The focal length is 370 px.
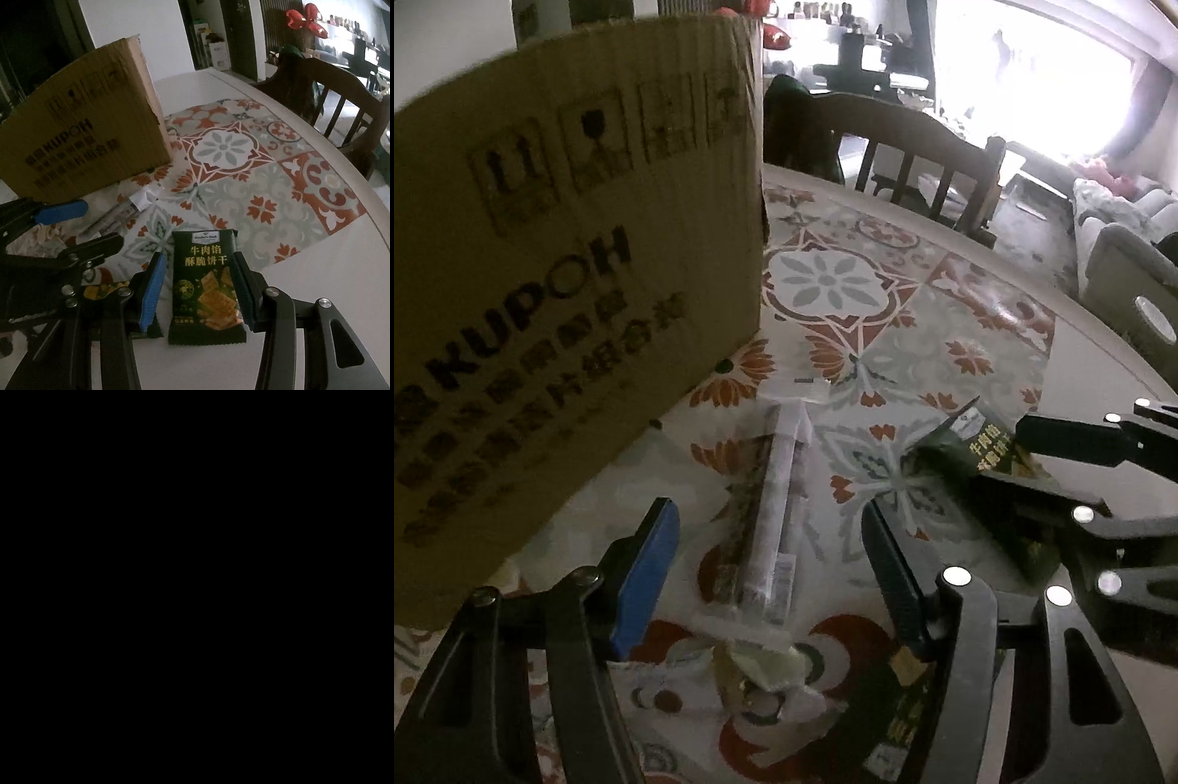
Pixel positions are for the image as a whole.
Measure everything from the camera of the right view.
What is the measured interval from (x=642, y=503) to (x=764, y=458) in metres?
0.053

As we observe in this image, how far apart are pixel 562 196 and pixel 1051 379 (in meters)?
0.248

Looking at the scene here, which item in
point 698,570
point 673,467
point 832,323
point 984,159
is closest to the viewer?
point 698,570

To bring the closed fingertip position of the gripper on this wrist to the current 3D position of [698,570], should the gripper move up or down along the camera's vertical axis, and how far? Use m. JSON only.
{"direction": "down", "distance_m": 0.024}

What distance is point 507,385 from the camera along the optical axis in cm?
8.1

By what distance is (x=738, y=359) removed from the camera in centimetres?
18.1

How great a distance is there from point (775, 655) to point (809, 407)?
0.104 metres

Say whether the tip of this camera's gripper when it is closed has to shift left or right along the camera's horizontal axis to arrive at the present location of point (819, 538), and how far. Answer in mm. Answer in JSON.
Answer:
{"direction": "right", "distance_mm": 19}

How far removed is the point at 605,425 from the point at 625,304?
0.050 meters

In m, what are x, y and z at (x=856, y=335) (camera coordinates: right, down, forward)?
(0.037, -0.030, 0.194)

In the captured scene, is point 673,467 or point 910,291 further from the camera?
point 910,291

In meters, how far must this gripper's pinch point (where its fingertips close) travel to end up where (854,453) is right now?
0.045

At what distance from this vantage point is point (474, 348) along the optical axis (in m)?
0.066

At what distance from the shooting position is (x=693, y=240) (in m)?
0.111

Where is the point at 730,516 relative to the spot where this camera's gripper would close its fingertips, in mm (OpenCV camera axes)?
(-15, 6, 6)

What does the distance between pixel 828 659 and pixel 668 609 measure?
0.198ft

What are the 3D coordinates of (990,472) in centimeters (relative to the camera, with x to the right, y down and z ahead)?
(7.8, 2.9, 12.4)

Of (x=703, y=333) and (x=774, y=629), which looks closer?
(x=774, y=629)

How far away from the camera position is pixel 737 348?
0.585ft

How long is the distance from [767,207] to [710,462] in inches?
8.91

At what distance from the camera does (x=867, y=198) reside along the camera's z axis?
0.295m

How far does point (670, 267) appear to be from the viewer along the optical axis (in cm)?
11.0

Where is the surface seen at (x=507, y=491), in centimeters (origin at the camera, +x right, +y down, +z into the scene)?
(-9.5, 3.3, 9.8)

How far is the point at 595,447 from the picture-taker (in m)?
0.129

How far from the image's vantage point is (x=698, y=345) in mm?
150

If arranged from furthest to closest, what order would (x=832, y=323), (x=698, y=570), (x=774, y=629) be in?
(x=832, y=323) → (x=698, y=570) → (x=774, y=629)
